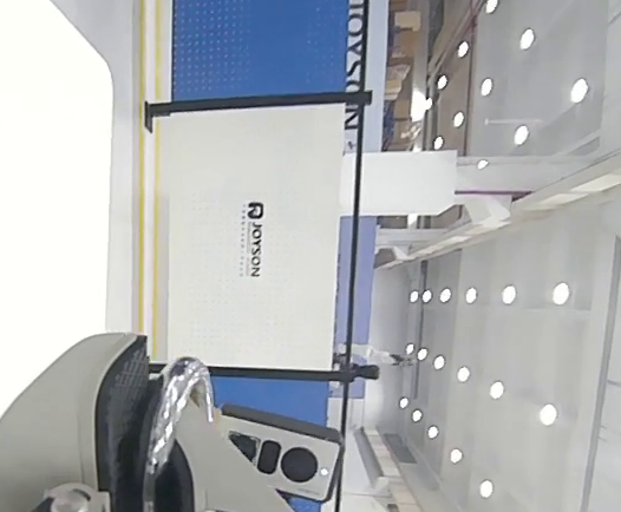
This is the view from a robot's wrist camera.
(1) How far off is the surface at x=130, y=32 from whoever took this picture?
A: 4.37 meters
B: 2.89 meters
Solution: B
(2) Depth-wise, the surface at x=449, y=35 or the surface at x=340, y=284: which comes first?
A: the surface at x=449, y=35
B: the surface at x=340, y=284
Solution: B
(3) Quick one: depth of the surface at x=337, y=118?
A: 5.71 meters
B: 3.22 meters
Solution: B
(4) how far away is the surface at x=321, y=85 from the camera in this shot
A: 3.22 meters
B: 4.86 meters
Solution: A
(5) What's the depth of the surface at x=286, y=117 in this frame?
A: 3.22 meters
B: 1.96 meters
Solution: A
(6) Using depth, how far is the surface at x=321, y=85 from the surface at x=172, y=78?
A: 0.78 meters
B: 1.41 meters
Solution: A
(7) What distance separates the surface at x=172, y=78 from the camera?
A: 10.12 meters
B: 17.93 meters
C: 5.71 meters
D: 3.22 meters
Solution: D
